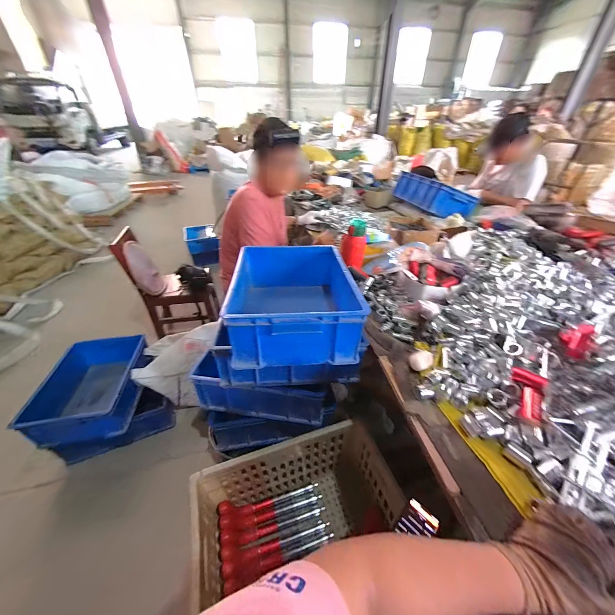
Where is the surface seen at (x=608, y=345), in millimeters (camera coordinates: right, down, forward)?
(622, 78, 538)

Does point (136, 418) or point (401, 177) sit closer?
point (136, 418)

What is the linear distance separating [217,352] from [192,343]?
0.495m

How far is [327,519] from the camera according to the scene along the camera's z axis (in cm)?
86.9

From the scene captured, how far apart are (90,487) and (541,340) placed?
164.3cm

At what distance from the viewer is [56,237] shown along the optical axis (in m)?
2.094

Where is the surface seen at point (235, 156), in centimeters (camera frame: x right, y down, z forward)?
(-66.3, -139.7, 240.0)

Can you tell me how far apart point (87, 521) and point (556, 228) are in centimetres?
234.8

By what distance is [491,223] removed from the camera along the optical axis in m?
1.233

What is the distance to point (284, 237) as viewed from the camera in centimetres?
124.9

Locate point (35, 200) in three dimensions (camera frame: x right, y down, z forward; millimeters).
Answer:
(-2012, -790, 1925)

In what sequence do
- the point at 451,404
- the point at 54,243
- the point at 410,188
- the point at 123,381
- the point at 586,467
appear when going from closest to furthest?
the point at 586,467 → the point at 451,404 → the point at 123,381 → the point at 410,188 → the point at 54,243

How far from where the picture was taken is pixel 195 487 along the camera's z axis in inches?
27.04

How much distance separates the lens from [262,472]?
80.3 centimetres

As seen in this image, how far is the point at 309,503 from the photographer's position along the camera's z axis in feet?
2.909

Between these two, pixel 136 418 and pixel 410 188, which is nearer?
pixel 136 418

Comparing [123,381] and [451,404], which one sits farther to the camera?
[123,381]

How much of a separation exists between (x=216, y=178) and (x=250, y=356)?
7.837ft

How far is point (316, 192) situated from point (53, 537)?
2140 millimetres

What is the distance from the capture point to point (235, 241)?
42.33 inches

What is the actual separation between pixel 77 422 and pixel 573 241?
6.537 feet

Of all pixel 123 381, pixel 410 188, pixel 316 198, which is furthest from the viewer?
pixel 316 198

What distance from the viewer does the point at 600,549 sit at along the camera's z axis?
0.321 metres
